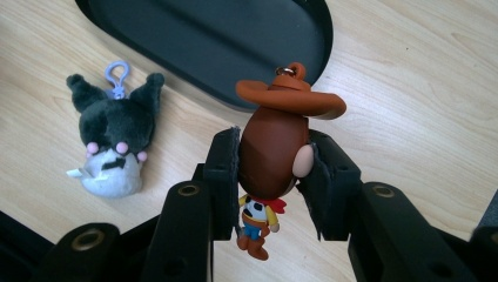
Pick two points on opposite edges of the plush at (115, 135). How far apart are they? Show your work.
Actual size ~ 9.5 cm
Edge pixels: (115, 98), (115, 196)
Apparent size = 196 - 98 = 98 px
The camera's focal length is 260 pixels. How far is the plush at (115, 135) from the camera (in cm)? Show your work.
Distance = focal length * actual size / apparent size = 260 * 9.5 / 98 = 25.2 cm
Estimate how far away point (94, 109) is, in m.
0.24
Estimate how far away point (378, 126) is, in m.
0.28
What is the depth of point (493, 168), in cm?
27.5
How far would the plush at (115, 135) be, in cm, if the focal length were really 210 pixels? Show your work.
Distance = focal length * actual size / apparent size = 210 * 9.5 / 98 = 20.4 cm
